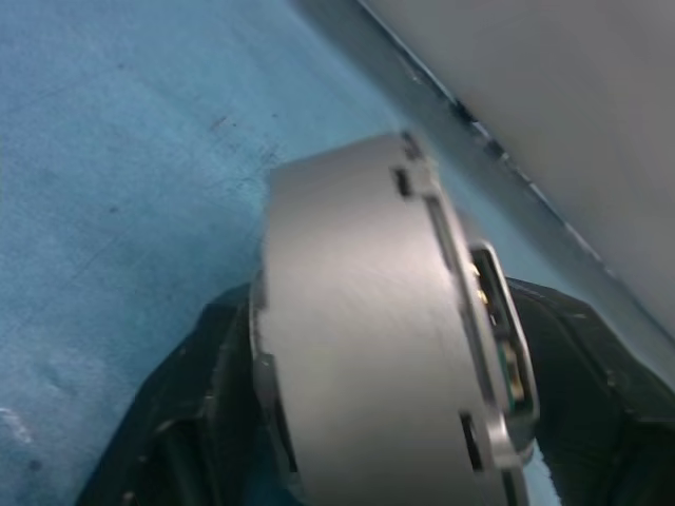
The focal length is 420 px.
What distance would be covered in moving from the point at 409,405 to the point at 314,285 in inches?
0.93

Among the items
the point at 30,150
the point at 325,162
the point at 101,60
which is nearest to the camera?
the point at 325,162

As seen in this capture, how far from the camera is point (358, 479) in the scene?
0.206 ft

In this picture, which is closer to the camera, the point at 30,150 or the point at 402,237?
the point at 402,237

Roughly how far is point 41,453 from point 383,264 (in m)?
0.07

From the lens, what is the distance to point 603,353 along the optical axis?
6.6cm

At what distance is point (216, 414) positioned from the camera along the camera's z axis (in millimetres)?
63

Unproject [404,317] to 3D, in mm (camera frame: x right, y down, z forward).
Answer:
(10, 10, 64)

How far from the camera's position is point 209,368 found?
2.68 inches

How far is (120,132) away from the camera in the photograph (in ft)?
0.45

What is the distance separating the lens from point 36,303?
0.09 metres

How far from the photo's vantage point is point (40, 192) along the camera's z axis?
10.5cm

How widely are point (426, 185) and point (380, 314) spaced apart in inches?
1.07

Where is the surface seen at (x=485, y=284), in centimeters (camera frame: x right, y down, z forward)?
(2.7, 0.5, 7.5)

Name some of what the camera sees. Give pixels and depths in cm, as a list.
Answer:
- housing (369, 336): 6.4 cm

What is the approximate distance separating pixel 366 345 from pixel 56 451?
0.211ft

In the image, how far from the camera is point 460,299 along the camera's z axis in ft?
0.22

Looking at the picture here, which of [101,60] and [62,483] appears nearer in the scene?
[62,483]
